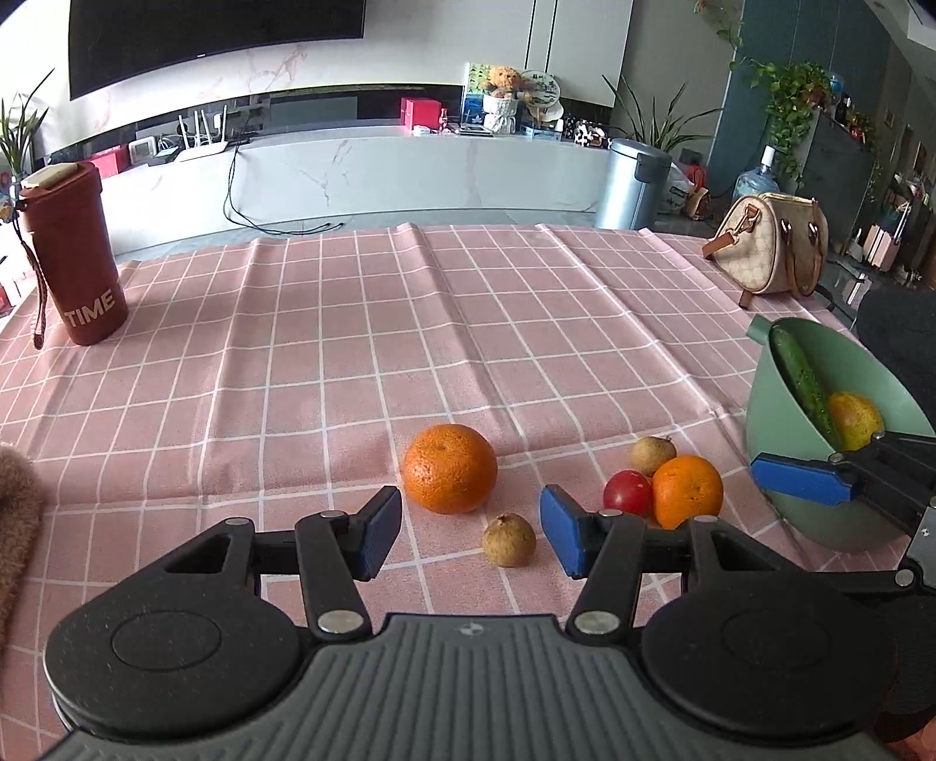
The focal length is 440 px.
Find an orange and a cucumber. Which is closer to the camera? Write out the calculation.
Orange: pixel (450, 463), depth ≈ 20.1 cm
Cucumber: pixel (801, 379), depth ≈ 22.7 cm
Compare the depths: 20.1 < 22.7
Answer: orange
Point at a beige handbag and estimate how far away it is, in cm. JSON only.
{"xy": [771, 242], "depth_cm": 41.7}
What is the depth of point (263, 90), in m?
1.230
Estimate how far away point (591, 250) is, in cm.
48.4
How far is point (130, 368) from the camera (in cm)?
26.5
